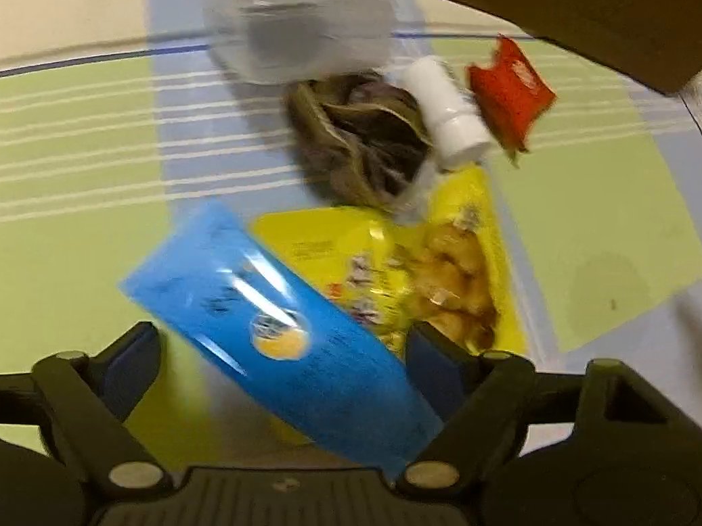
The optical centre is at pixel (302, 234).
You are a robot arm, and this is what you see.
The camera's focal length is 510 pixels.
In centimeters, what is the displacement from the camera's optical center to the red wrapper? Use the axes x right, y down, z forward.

(10.6, -5.4, 21.6)

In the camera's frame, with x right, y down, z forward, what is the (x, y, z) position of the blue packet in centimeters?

(-0.2, 3.7, 15.2)

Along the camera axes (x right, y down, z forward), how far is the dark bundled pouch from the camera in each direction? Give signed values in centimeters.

(2.5, -2.6, 17.1)

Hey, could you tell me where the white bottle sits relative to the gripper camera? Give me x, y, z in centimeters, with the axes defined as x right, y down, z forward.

(6.8, -4.1, 20.3)

